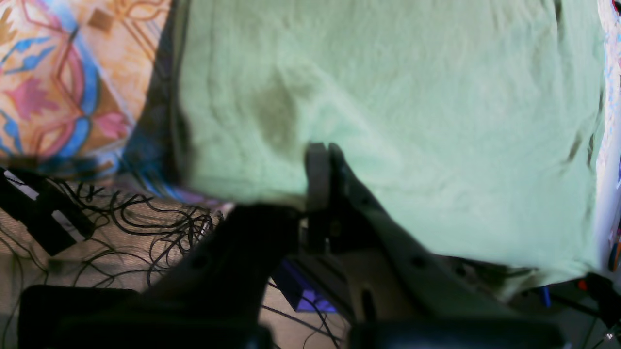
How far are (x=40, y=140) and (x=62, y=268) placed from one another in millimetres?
850

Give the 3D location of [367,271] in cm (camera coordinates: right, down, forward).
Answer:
(1.6, 2.9, 8.0)

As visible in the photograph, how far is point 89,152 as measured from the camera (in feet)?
0.357

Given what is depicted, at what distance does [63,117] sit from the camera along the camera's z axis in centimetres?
10.3

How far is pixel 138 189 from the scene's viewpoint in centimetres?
12.4

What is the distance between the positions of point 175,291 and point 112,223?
2.823 ft

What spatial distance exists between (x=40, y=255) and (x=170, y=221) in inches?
11.99

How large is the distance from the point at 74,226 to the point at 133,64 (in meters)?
0.815

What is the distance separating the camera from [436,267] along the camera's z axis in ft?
0.212

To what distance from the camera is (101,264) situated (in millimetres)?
727

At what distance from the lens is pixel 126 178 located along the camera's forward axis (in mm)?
117

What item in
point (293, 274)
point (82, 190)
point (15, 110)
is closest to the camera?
point (15, 110)

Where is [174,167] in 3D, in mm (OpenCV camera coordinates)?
(-67, -5, 126)

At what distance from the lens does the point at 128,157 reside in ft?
0.380

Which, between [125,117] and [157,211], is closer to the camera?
[125,117]

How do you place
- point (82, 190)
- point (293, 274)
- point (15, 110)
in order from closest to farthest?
1. point (15, 110)
2. point (293, 274)
3. point (82, 190)

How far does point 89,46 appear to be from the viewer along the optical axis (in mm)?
104

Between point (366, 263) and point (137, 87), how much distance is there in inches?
4.65

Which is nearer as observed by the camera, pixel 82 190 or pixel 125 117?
pixel 125 117

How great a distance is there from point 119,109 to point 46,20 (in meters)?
0.038

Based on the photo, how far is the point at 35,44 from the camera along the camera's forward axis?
0.317 ft

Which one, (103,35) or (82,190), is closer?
(103,35)

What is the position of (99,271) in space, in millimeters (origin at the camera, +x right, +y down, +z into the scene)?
(-603, 262, 727)
